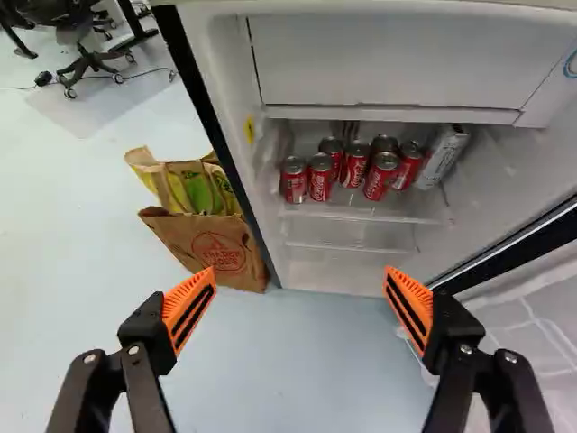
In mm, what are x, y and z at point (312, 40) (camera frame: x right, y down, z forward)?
(15, -192, 223)

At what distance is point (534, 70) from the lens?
0.225 meters

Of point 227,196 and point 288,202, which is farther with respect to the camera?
point 227,196

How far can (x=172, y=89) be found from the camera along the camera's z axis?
1643 mm

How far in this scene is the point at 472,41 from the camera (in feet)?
0.695

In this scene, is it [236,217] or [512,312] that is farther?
[236,217]

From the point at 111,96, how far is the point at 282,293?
2.075 m

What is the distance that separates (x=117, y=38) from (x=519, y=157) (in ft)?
12.554

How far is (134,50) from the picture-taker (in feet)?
7.056

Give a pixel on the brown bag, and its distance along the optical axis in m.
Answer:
[211, 245], 0.658 m

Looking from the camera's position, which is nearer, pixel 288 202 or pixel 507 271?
pixel 507 271

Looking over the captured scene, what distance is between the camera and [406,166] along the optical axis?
465 millimetres

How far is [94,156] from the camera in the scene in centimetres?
127.8

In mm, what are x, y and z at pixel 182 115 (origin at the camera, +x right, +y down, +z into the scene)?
(-780, -744, 1453)

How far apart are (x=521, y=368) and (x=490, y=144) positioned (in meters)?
0.423

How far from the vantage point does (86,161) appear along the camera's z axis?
1.256 metres

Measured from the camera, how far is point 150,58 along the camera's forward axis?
2006 millimetres

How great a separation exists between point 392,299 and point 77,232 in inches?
54.40
